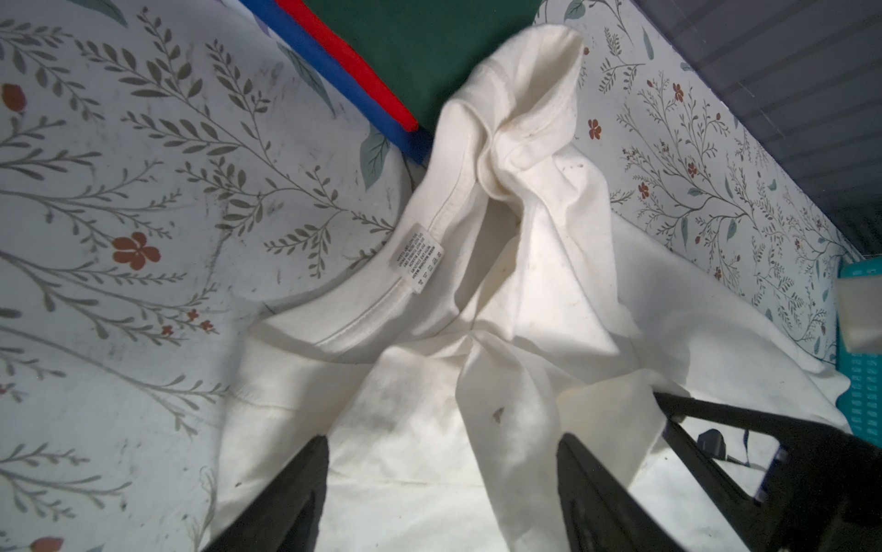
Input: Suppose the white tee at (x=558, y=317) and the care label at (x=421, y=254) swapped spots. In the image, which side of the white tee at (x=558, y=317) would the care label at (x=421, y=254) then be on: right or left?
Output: Right
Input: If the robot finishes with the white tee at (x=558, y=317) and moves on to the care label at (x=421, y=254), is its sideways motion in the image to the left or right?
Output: Left
